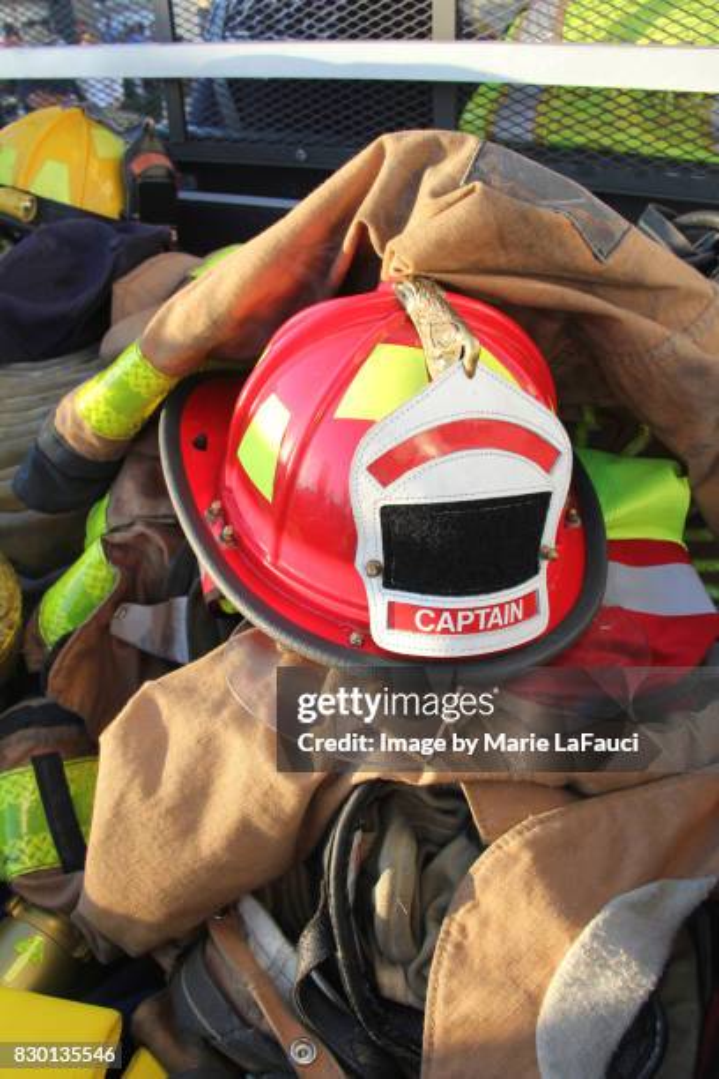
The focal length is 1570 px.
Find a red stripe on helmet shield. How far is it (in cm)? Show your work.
Location: (459, 443)
Edge pixels: (369, 466), (550, 443)
Size in the image = sqrt((550 - 369)**2 + (466 - 443)**2) = 182 px
True size ~ 10.8 cm
Depth = focal length * true size / size in the image = 1570 * 10.8 / 182 = 93.2 cm
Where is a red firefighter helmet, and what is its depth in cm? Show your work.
Location: (393, 487)
Edge pixels: (171, 399), (605, 572)
Size in the image = sqrt((605 - 171)**2 + (572 - 399)**2) = 467 px
True size ~ 28.6 cm
Depth = focal length * true size / size in the image = 1570 * 28.6 / 467 = 96.1 cm
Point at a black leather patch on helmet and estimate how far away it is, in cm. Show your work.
Location: (464, 545)
Edge pixels: (385, 556), (541, 533)
Size in the image = sqrt((541 - 385)**2 + (556 - 533)**2) = 158 px
True size ~ 9.4 cm
Depth = focal length * true size / size in the image = 1570 * 9.4 / 158 = 93.4 cm
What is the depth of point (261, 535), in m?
1.020
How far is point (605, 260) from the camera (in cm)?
103.2
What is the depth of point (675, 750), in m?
0.958
